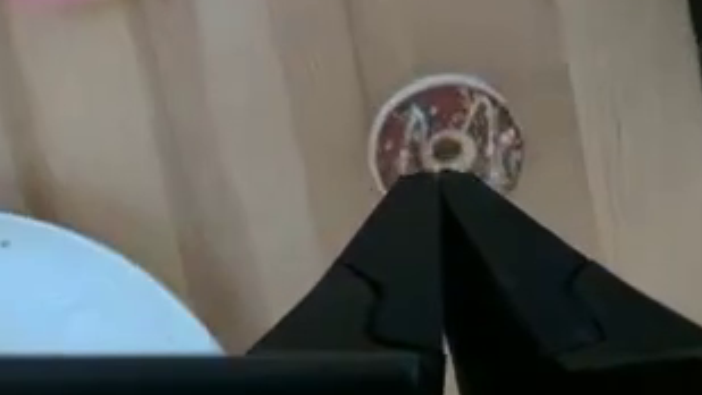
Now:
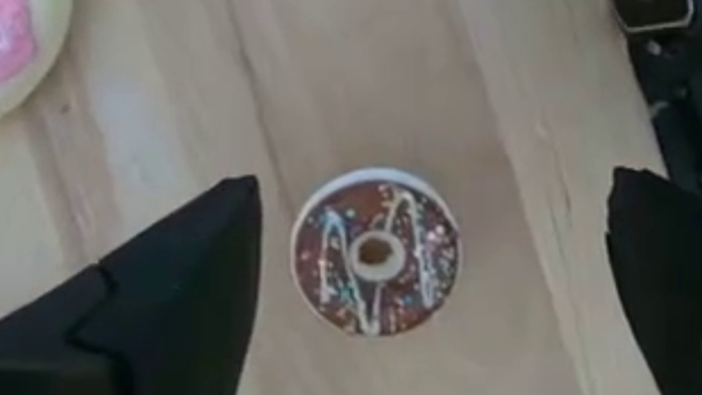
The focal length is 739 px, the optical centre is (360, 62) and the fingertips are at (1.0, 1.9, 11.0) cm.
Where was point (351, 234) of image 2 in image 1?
[431, 130]
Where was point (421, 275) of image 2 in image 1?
[490, 171]
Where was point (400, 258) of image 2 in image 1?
[471, 156]
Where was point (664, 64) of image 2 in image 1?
out of view
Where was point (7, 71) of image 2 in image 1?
out of view
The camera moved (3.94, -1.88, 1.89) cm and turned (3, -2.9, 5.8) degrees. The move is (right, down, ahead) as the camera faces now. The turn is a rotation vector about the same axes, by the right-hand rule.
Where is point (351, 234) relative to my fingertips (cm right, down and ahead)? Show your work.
Same point in image 1: (431, 130)
Lens distortion: small
Without the rotation = (431, 130) rotated by (-3, 2.9, -5.8) degrees = (478, 160)
Parallax in x = 478 - 351 = 127 px
Pixels from centre = 478 - 360 = 118 px
Depth = (focal length × move right - pixels from centre × move ahead) / parallax = (739 × 3.94 - 118 × 1.89) / 127 = (2911.66 - 223.02) / 127 = 2688.64 / 127 = 21.2 cm
Right of the camera = (x - centre x) × depth / focal length = (351 - 360) × 21.2 / 739 = -0.3 cm
Down from the camera = (y - centre y) × depth / focal length = (234 - 62) × 21.2 / 739 = 4.9 cm
Offset = (right, down, depth) - fingertips = (-0.3, 4.9, 21.2) - (1.0, 1.9, 11.0) = (-1.3, 3.0, 10.2) cm
Is that point where the fingertips would close? no
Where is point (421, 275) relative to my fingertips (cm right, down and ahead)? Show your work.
Same point in image 1: (490, 171)
Lens distortion: small
Without the rotation = (490, 171) rotated by (-3, 2.9, -5.8) degrees = (543, 196)
Parallax in x = 543 - 421 = 122 px
Pixels from centre = 543 - 360 = 183 px
Depth = (focal length × move right - pixels from centre × move ahead) / parallax = (739 × 3.94 - 183 × 1.89) / 122 = (2911.66 - 345.87) / 122 = 2565.79 / 122 = 21.0 cm
Right of the camera = (x - centre x) × depth / focal length = (421 - 360) × 21.0 / 739 = 1.7 cm
Down from the camera = (y - centre y) × depth / focal length = (275 - 62) × 21.0 / 739 = 6.1 cm
Offset = (right, down, depth) - fingertips = (1.7, 6.1, 21.0) - (1.0, 1.9, 11.0) = (0.7, 4.2, 10.0) cm
Is that point where the fingertips would close? no
